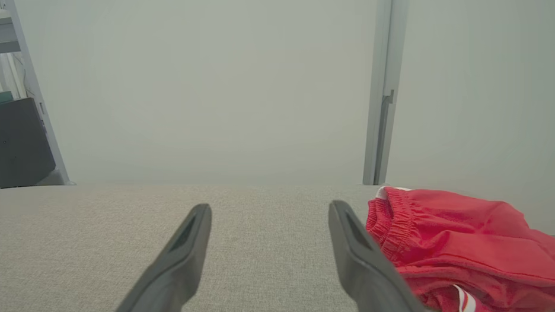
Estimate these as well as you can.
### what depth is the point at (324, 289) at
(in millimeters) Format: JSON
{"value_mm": 290}

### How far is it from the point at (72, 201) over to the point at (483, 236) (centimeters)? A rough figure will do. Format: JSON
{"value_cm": 65}

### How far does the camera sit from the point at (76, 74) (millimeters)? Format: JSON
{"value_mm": 860}

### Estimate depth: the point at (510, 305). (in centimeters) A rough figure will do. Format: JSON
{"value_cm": 23}

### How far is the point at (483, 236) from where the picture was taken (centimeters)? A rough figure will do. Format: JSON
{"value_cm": 29}

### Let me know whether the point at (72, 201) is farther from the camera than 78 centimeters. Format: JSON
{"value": false}

